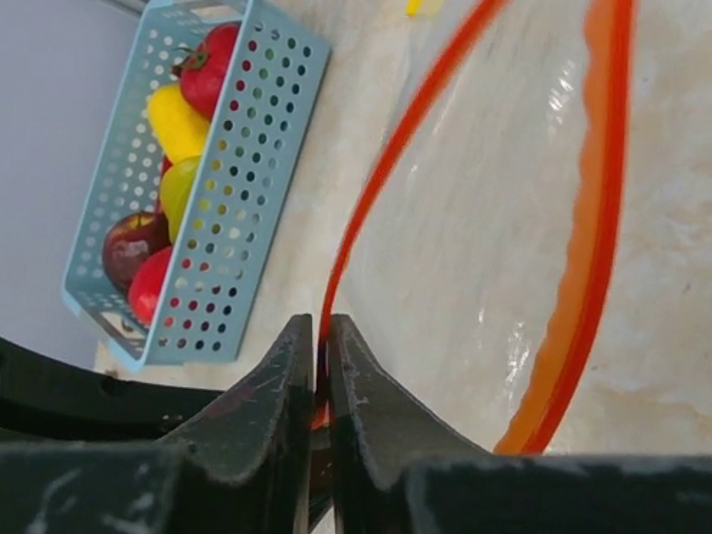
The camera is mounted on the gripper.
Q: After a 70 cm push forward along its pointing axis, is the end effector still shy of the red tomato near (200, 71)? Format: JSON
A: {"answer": false}
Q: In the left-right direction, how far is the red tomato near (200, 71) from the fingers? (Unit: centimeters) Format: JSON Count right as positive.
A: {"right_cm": -10.7}
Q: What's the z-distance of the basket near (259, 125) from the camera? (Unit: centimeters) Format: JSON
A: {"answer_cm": 46.1}
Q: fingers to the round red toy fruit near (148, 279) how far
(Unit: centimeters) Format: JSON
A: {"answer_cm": 35.6}
